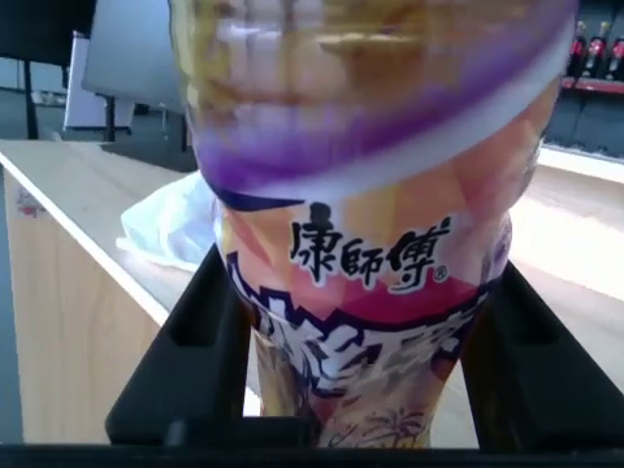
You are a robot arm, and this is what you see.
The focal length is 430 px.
Depth-wise, the spot at pixel column 573, row 250 or the bottle at pixel column 358, row 182: which comes first?
The bottle at pixel column 358, row 182
How much is the distance from the bottle at pixel column 358, row 182 to the spot at pixel column 272, row 273? I need it in millimeters.
~24 mm
Would you say the spot at pixel column 272, row 273 or the spot at pixel column 117, row 31 is farther from the camera?
The spot at pixel column 117, row 31
Please tell me the depth of the spot at pixel column 300, row 385 as seen from the camera. I need it in millimeters.
~91 mm
Camera distance of the spot at pixel column 473, row 263? I need it in millimeters.
~74 mm
Can you tell how far the spot at pixel column 386, row 336 is from the camera? I need it in millimeters.
~79 mm
does the spot at pixel column 476, row 216 sit further than 40 mm away from the lens
Yes
Distance, the spot at pixel column 300, row 385 to the spot at pixel column 386, row 336? I need it in millimeters.
~24 mm
